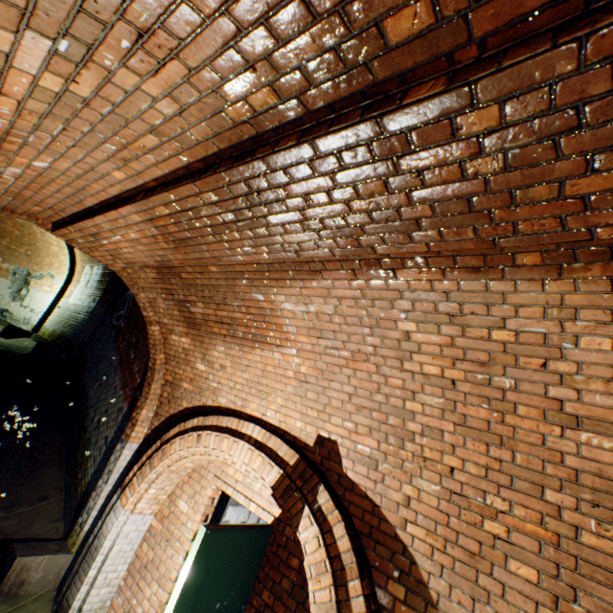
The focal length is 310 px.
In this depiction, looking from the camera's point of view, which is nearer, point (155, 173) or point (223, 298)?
point (155, 173)

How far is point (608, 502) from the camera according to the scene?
1.84 m

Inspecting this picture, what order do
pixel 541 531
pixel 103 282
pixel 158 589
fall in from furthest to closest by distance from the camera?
pixel 103 282 > pixel 158 589 > pixel 541 531

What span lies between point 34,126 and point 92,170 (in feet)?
1.71

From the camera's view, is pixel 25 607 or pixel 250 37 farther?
pixel 25 607

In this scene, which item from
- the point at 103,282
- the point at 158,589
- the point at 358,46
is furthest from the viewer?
the point at 103,282

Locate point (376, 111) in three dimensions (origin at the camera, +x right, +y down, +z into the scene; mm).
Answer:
(260, -720, 1132)

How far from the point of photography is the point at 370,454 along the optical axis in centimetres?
287

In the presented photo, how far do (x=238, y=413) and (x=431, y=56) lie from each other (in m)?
4.00

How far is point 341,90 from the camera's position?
46.5 inches

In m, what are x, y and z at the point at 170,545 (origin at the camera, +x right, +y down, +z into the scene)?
(-1.79, 3.15, 4.04)

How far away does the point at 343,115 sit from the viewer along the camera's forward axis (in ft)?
4.11

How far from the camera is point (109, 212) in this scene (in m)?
2.78

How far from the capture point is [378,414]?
279cm

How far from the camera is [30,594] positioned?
4.09 m

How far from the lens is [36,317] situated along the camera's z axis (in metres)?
12.5

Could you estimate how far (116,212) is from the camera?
2725 millimetres

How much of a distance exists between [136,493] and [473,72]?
17.7 feet

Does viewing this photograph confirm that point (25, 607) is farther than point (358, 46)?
Yes

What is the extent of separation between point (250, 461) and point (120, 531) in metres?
2.34

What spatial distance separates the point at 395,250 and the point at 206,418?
3609 millimetres

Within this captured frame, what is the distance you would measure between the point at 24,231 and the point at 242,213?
16.8 meters

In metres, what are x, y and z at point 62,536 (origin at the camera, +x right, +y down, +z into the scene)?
(-3.89, 3.68, 4.89)
